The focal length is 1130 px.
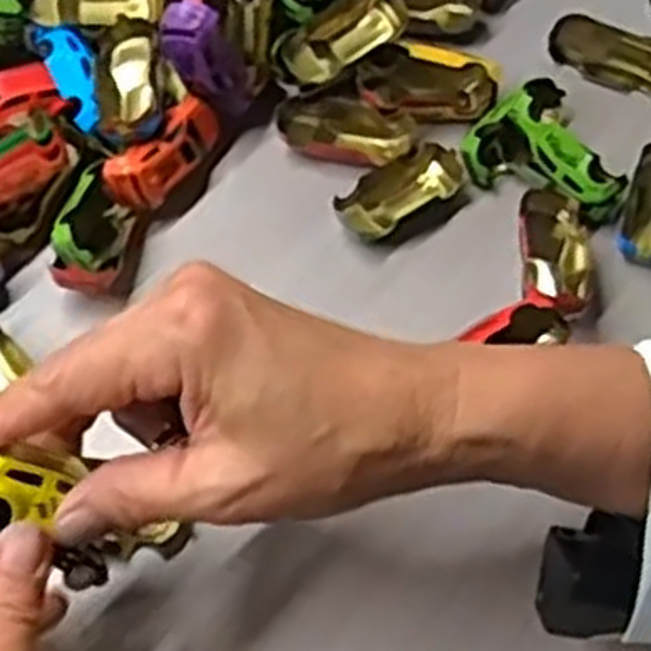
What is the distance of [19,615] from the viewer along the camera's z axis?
0.34 m

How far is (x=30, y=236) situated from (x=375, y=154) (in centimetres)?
16.5

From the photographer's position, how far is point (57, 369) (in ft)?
1.09

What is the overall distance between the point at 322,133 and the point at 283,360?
24.3cm

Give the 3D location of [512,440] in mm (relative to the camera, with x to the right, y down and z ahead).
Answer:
(56, 35, 339)

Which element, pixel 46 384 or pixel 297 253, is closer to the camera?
pixel 46 384

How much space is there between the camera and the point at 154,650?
0.42 meters

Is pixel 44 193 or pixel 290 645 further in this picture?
pixel 44 193

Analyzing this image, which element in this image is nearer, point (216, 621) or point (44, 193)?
point (216, 621)

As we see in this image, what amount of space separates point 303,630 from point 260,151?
22.6 cm

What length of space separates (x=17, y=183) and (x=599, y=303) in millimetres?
258

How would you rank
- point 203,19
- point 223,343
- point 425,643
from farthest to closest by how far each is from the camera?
point 203,19, point 425,643, point 223,343

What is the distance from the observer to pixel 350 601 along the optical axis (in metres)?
0.43

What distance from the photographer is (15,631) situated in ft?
1.10

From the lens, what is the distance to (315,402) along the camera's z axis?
324 millimetres

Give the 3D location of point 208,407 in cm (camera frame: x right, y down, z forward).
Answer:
(-3.3, 2.3, 33.0)

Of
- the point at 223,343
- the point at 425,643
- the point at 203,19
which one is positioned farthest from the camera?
the point at 203,19

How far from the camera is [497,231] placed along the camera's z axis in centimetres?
51.8

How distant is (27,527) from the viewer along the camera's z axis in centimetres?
34.9

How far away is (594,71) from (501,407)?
0.29m

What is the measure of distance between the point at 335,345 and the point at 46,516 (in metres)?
0.10

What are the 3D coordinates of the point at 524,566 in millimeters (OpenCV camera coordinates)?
(74, 90, 425)

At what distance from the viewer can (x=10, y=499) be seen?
0.35 m
